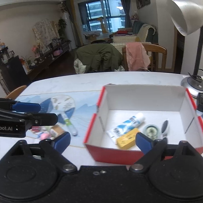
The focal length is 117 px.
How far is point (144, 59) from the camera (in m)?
1.04
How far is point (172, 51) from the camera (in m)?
1.67
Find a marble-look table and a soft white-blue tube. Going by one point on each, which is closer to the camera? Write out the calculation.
Marble-look table: at (74, 81), depth ≈ 65.4 cm
Soft white-blue tube: at (126, 124), depth ≈ 34.4 cm
Comparison: 34.4 < 65.4
Closer: soft white-blue tube
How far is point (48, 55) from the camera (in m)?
3.03
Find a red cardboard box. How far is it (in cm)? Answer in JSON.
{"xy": [115, 156], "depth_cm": 23.7}
